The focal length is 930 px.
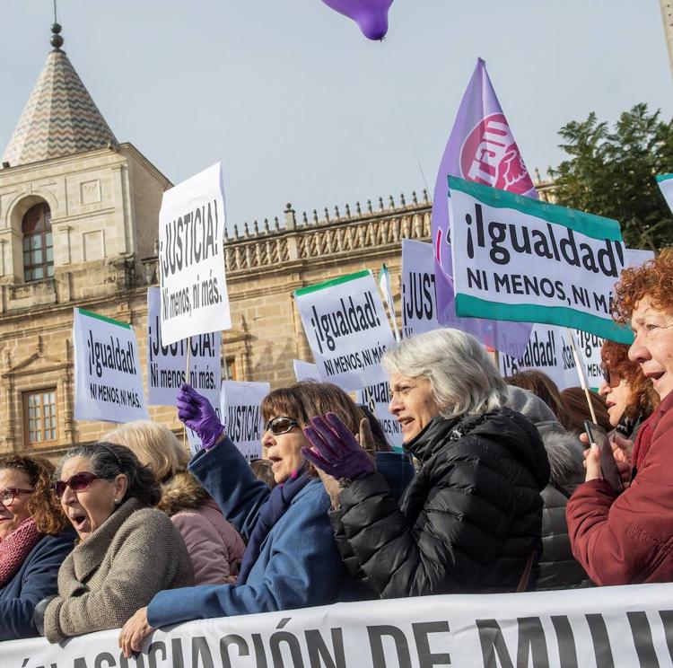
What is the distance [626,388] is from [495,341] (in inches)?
111

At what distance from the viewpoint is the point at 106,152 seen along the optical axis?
78.9 feet

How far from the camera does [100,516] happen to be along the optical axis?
3.31 meters

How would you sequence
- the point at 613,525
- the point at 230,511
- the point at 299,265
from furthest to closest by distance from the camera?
the point at 299,265 → the point at 230,511 → the point at 613,525

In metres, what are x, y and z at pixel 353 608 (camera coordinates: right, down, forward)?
(0.04, 0.74, 2.50)

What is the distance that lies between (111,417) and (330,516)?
6.63 m

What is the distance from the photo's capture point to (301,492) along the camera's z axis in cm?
287

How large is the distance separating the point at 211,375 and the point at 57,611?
574 centimetres

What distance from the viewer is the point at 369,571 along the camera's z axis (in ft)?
7.96

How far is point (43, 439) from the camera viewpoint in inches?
884

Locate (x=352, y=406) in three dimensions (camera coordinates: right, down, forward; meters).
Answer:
(0.05, 0.24, 3.09)

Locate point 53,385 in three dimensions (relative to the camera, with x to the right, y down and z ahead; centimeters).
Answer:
(-685, 125, 2244)

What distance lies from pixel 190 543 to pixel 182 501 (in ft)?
0.83

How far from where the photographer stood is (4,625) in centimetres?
333

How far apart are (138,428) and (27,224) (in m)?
22.5

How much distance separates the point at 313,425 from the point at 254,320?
1891 centimetres

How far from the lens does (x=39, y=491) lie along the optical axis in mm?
3838

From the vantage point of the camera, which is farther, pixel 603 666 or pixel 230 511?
pixel 230 511

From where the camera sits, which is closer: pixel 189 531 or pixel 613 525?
pixel 613 525

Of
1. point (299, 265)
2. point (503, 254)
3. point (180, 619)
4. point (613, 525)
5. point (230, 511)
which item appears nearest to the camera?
point (613, 525)

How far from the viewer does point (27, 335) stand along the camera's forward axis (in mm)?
22938

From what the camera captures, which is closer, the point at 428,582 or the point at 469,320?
the point at 428,582

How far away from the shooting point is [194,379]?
8633mm
